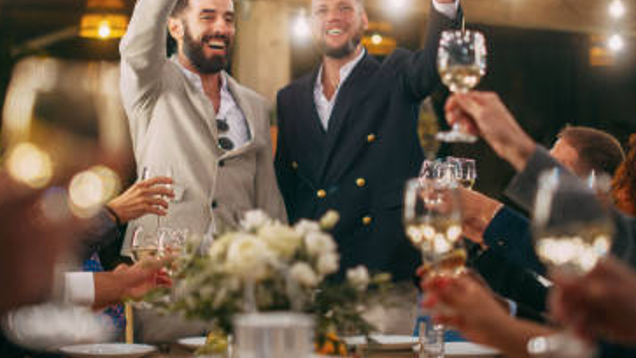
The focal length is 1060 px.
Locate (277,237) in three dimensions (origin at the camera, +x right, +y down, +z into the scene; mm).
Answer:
(-63, 91, 1636)

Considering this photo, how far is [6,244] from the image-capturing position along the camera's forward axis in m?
0.81

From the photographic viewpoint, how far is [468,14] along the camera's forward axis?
7.84 meters

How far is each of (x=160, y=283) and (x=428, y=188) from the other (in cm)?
102

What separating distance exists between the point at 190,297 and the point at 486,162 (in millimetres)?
8197

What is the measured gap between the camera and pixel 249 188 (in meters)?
3.62

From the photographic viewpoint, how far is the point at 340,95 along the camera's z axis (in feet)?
12.3

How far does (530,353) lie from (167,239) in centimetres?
125

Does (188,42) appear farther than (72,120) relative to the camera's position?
Yes

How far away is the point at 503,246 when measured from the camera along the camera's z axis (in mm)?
2416

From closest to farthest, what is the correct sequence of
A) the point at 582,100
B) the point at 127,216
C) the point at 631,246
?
the point at 631,246
the point at 127,216
the point at 582,100

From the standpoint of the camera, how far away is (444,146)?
733 cm

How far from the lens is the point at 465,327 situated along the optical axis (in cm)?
149

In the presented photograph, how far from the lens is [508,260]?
116 inches

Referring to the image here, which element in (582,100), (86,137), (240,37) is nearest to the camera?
(86,137)

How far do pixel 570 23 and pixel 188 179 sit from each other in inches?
214

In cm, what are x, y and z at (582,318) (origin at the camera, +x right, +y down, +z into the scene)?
(30, 16, 120)

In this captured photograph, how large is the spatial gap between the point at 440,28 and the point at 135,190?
1.10 metres

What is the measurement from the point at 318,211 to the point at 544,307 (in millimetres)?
959

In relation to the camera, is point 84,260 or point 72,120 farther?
point 84,260

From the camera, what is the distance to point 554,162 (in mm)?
1898

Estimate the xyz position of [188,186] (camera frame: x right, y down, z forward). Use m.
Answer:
(-0.45, 0.03, 3.61)

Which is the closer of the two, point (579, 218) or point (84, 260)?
point (579, 218)
